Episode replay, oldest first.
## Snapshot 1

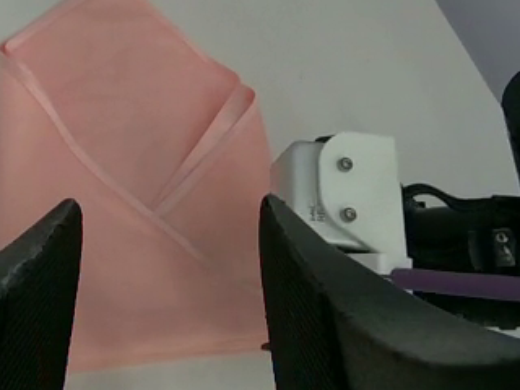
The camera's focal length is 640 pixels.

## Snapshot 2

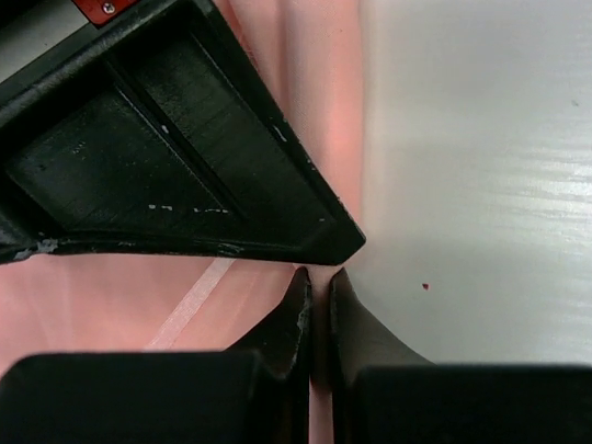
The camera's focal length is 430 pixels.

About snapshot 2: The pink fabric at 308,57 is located 7.7 cm from the end effector's fingertips.
